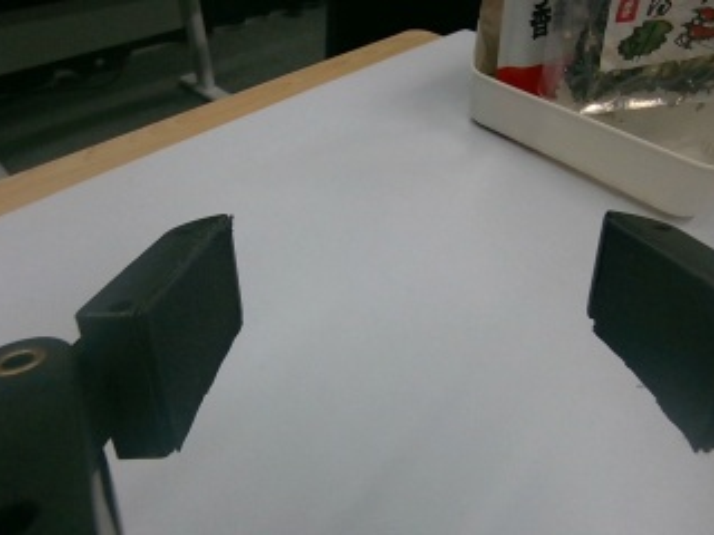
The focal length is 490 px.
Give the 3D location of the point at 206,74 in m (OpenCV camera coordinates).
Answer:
(-0.535, -0.690, 1.762)

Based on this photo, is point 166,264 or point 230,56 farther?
point 230,56

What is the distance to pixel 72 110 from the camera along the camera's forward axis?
1.708 m

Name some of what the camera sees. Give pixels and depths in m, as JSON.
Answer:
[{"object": "bag", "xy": [628, 43], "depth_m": 0.342}]

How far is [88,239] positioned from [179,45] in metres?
2.117

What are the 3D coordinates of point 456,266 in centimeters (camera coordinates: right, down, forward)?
(6.4, -0.1, 30.9)

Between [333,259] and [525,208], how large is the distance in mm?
153

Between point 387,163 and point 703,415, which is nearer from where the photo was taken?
point 703,415

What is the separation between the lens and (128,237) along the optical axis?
0.319 metres

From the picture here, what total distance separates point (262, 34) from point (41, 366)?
99.61 inches

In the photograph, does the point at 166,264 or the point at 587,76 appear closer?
the point at 166,264

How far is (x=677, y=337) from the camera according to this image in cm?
8.0

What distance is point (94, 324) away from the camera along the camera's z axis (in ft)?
0.229

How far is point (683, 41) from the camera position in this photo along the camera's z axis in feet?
1.114

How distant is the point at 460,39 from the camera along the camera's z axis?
0.606 metres

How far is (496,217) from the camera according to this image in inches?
13.65

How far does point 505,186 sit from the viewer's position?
1.229 ft

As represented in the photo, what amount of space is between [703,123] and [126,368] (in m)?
0.494
